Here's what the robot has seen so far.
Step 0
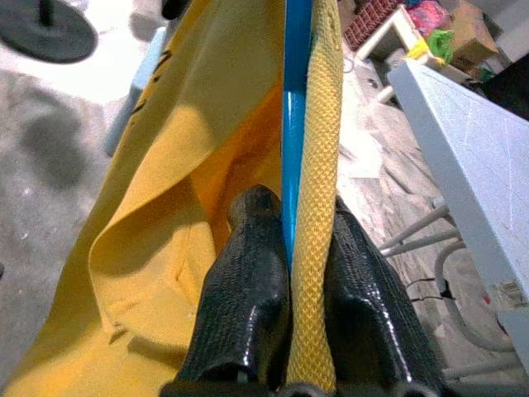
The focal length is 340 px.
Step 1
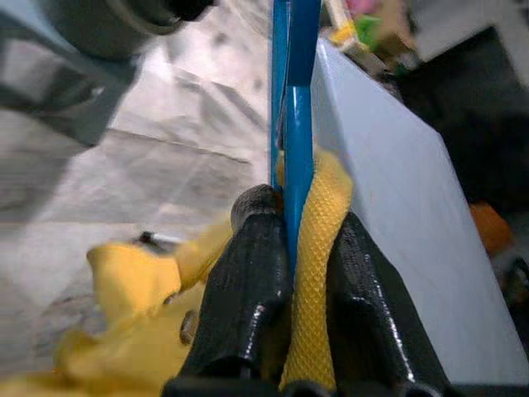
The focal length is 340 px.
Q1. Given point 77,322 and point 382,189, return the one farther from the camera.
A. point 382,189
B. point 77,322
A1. B.

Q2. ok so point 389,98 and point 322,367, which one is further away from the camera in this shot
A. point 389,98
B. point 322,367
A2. A.

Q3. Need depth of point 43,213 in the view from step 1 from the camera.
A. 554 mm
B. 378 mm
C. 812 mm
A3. C.

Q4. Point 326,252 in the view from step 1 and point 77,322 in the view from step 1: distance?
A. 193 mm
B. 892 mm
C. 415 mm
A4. B.

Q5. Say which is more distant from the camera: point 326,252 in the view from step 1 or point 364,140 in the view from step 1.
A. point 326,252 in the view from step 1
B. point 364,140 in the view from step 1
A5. B.

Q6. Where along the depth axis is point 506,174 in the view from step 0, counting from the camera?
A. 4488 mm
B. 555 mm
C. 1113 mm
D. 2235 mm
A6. B.

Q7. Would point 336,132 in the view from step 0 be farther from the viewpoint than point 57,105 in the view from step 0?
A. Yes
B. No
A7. B.

